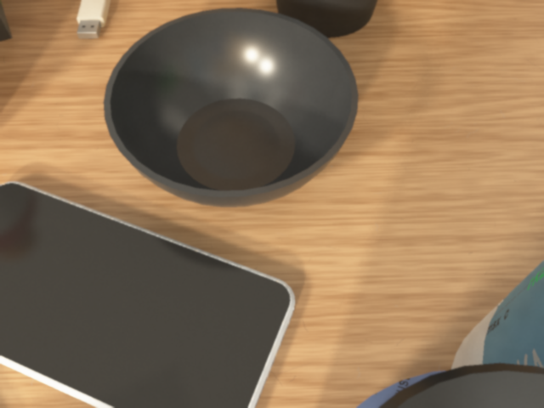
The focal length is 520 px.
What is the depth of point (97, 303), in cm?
22.4
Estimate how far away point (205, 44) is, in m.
0.280
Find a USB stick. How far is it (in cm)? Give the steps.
Location: (92, 18)
Edges: (77, 18), (105, 19)
Size in pixels = √((105 − 77)² + (19 − 18)²) = 28 px
True size ≈ 1.7 cm
Distance = focal length × true size / size in pixels = 520 × 1.7 / 28 = 31.6 cm
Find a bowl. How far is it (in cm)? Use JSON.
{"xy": [231, 105], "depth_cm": 28.8}
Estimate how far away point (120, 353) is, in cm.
21.3
